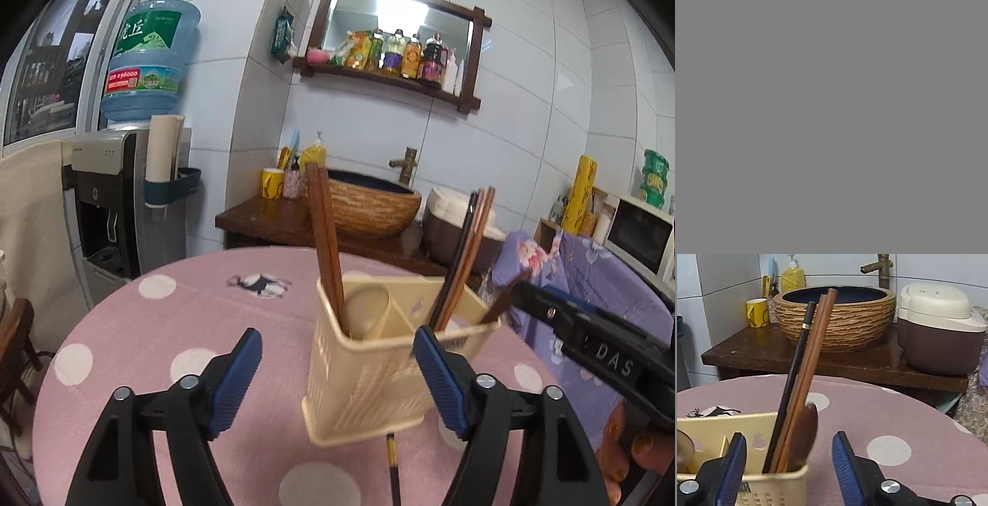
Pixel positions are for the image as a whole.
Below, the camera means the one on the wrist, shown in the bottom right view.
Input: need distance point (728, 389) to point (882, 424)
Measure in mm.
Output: approx. 346 mm
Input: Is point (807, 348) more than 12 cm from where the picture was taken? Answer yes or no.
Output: yes
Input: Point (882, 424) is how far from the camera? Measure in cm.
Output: approx. 43.8 cm
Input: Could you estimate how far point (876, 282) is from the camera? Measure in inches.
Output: approx. 37.9 in
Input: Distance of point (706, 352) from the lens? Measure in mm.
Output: approx. 761 mm
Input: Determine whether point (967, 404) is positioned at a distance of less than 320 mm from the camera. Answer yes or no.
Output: no
